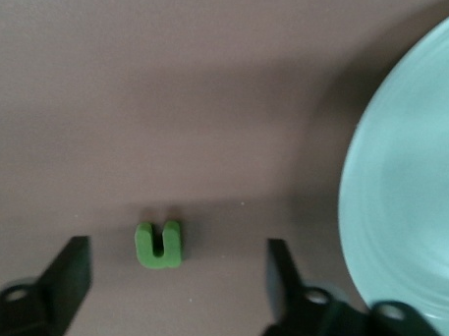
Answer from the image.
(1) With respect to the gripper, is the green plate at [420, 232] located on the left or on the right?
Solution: right
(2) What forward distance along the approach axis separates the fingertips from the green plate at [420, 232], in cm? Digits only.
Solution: 3.2
